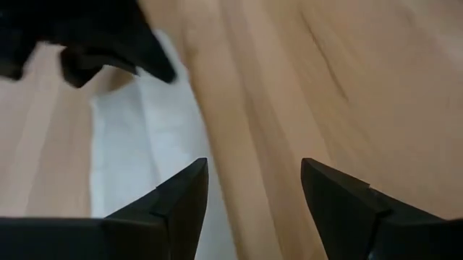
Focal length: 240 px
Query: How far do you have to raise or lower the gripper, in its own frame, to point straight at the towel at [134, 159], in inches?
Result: Go 1.7 in down.
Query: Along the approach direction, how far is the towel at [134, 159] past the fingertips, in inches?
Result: 3.9 in ahead.
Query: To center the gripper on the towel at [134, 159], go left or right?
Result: Left, I think.
